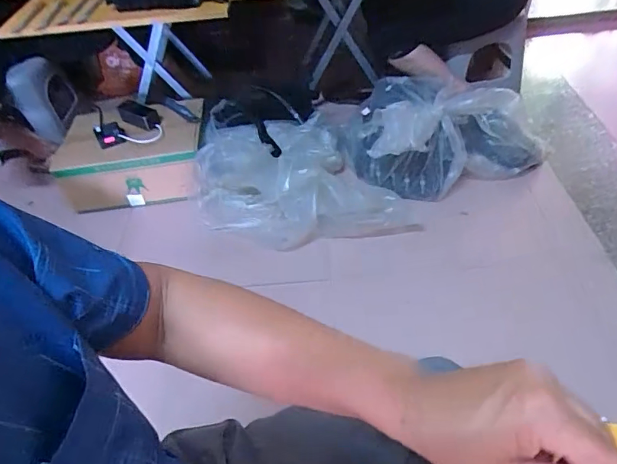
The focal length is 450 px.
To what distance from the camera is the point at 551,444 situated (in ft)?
0.806

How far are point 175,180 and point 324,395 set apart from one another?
3.584 ft

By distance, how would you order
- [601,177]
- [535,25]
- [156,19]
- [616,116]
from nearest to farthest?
[156,19], [601,177], [616,116], [535,25]

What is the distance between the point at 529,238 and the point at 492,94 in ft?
1.345

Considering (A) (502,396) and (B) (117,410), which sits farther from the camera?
(B) (117,410)

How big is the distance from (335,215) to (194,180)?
428 mm

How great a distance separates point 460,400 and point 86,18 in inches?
46.71

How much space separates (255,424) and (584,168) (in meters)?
1.269

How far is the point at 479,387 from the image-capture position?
0.270 meters

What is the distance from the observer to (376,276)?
1.199 meters

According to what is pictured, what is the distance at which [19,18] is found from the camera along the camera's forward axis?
1.136 m

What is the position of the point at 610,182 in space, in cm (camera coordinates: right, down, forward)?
(86.1, -14.1, 128.8)

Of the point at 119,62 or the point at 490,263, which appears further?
the point at 119,62

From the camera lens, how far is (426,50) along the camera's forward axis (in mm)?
1429

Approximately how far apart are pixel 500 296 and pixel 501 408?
908 millimetres

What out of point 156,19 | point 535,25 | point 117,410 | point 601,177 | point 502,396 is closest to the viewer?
point 502,396

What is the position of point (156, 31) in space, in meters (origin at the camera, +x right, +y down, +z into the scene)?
(-0.436, -0.573, 1.291)

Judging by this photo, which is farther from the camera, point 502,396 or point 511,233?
point 511,233

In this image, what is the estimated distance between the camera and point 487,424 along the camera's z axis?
0.843 ft

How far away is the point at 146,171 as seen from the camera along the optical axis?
51.13 inches

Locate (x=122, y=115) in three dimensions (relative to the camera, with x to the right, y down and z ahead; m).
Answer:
(-0.564, -0.351, 1.365)

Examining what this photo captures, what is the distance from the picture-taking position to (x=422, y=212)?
1.255 metres

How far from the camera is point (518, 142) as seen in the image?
4.161 feet
